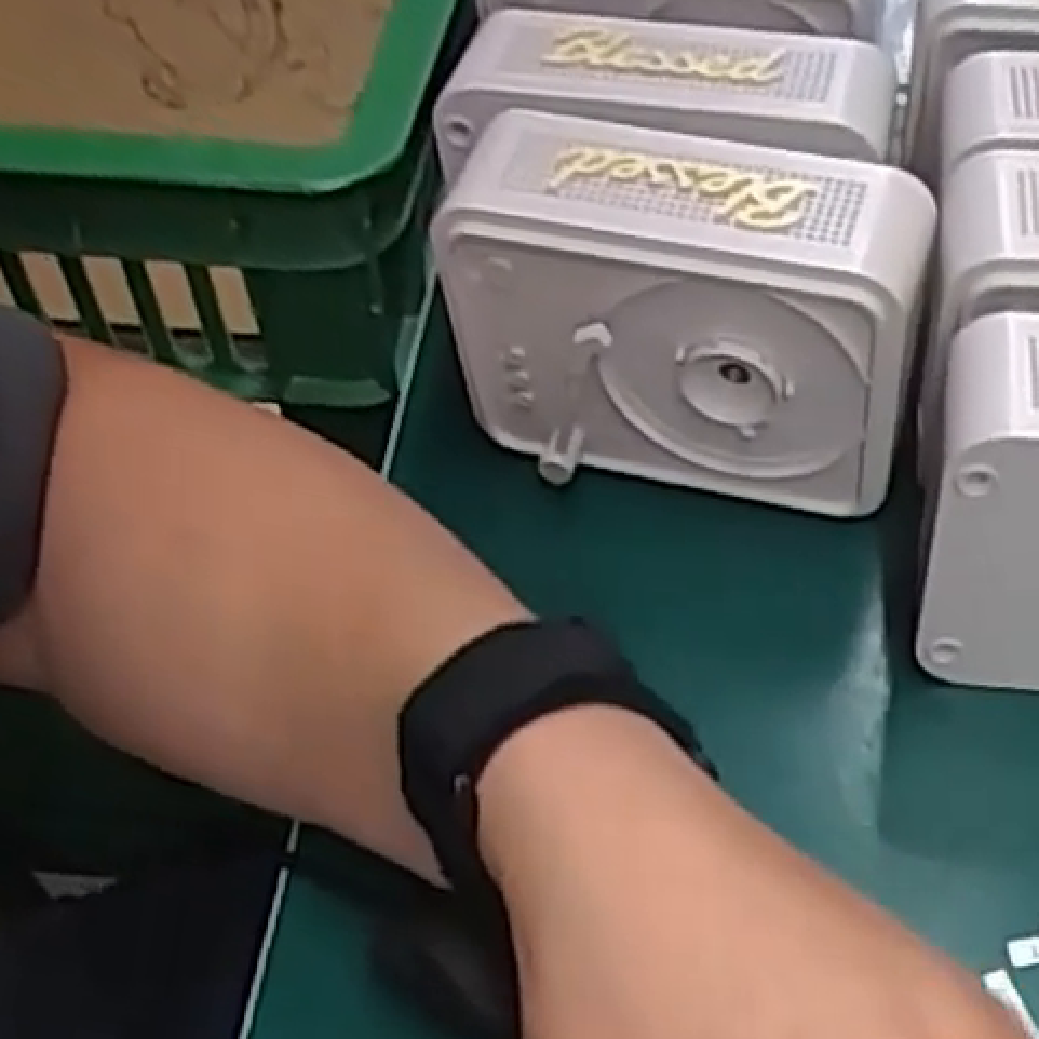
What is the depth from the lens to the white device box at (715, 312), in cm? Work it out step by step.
Opposite edges: (432, 255), (918, 334)
True size across the view ≈ 13.6 cm
Size in the image = sqrt((918 - 432)^2 + (334 - 255)^2) = 492 px
Focal length ≈ 1420 px
Distance = focal length * true size / size in the image = 1420 * 13.6 / 492 = 39.3 cm
